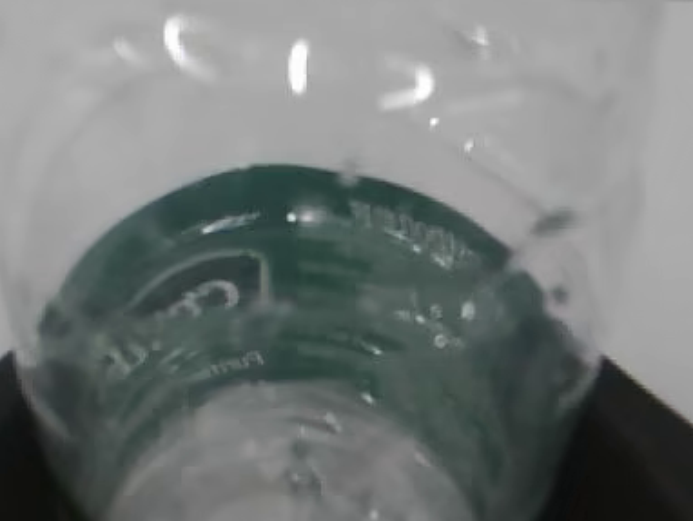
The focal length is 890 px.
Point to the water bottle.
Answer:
[316, 314]

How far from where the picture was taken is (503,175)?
0.274 metres

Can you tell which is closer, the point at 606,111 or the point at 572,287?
the point at 572,287

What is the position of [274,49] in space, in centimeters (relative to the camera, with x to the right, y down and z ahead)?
(-2.7, -7.9, 32.7)

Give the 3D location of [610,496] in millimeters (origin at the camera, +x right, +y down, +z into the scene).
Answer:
(26, 23, 93)

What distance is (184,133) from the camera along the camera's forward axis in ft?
0.930

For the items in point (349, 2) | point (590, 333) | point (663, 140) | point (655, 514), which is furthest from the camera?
point (349, 2)

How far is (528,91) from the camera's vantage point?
0.312 metres

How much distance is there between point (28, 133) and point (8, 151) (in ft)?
0.038

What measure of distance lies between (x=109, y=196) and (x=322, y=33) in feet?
0.402

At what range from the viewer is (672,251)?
24.3 cm

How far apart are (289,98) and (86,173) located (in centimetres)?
7.9

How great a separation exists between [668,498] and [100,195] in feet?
0.664

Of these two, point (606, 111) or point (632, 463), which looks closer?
point (632, 463)

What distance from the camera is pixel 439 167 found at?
0.277m

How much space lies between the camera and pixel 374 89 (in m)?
0.313

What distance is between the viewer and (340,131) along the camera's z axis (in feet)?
0.952

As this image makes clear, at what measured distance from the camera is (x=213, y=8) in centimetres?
34.0
